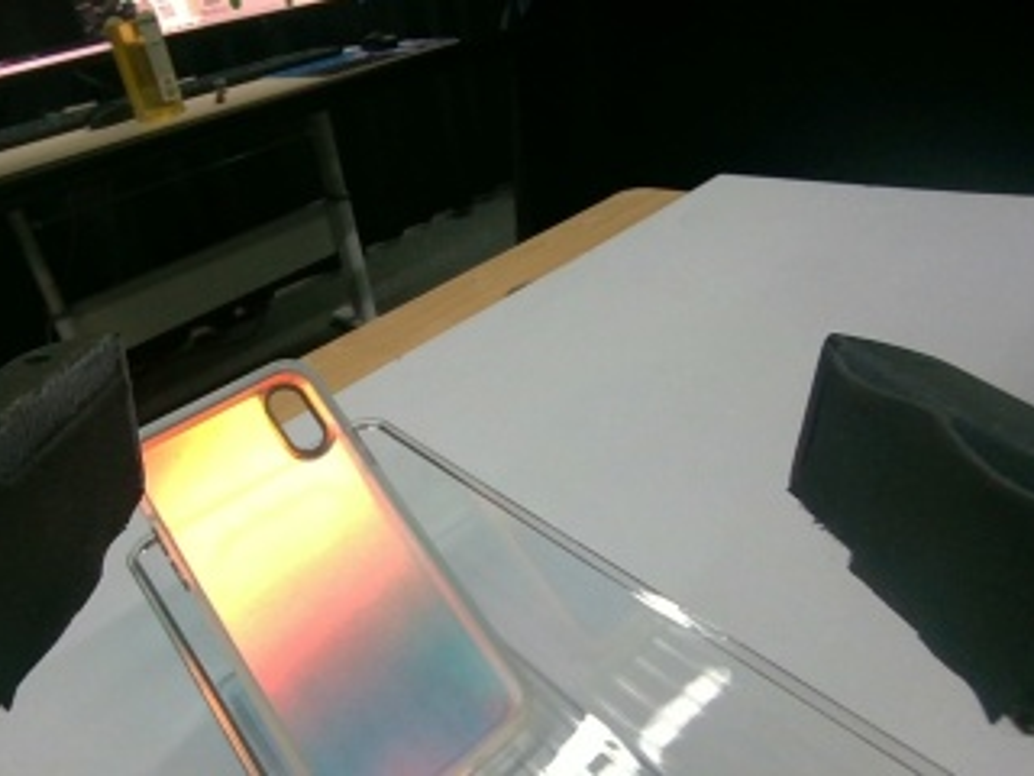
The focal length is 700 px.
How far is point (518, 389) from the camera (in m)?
0.400
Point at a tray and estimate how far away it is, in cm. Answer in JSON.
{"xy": [686, 680], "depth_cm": 22.9}
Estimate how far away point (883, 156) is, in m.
0.916
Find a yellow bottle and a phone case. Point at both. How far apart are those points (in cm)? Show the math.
Yellow bottle: pixel (143, 63), depth ~ 110.8 cm
Phone case: pixel (331, 596), depth ~ 22.6 cm
Offset in the image plane ~ 71.1 cm
Depth offset = 110.8 - 22.6 = 88.2 cm
Total distance = sqrt(offset in the image plane**2 + depth offset**2) = sqrt(71.1**2 + 88.2**2) = 113.3 cm
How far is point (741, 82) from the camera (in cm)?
106.1
